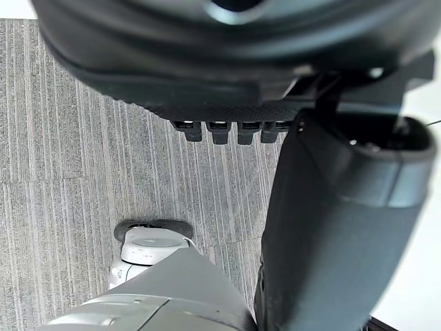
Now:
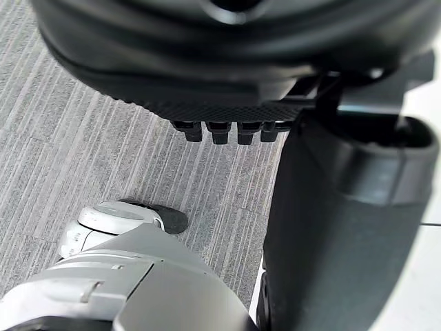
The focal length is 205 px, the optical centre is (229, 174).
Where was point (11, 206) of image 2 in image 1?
[80, 248]
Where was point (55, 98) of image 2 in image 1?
[65, 132]
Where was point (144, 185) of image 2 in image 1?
[187, 180]
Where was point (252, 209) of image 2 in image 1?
hidden
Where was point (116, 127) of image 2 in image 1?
[137, 137]
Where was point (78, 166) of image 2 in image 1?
[122, 187]
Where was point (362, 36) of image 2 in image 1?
on the gripper
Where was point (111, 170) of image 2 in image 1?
[152, 179]
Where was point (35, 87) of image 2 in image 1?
[39, 128]
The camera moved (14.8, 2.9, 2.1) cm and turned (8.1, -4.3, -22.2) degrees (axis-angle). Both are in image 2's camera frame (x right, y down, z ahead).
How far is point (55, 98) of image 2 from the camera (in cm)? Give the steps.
Match in image 1: (65, 132)
Lens distortion: small
Without the rotation = (65, 132) rotated by (-8.1, 4.3, 22.2) degrees = (114, 112)
Shift in x = 114 - 55 = 59 px
Pixels from centre = 114 - 229 = -115 px
Depth = (focal length * move right - pixels from centre * move ahead) / shift = (205 * 14.8 - (-115) * 2.1) / 59 = (3034 - (-241.5)) / 59 = 3275.5 / 59 = 55.5 cm
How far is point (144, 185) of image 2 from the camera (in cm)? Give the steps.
Match in image 1: (187, 180)
Lens distortion: small
Without the rotation = (187, 180) rotated by (-8.1, 4.3, 22.2) degrees = (197, 195)
Shift in x = 197 - 144 = 53 px
Pixels from centre = 197 - 229 = -32 px
Depth = (focal length * move right - pixels from centre * move ahead) / shift = (205 * 14.8 - (-32) * 2.1) / 53 = (3034 - (-67.2)) / 53 = 3101.2 / 53 = 58.5 cm
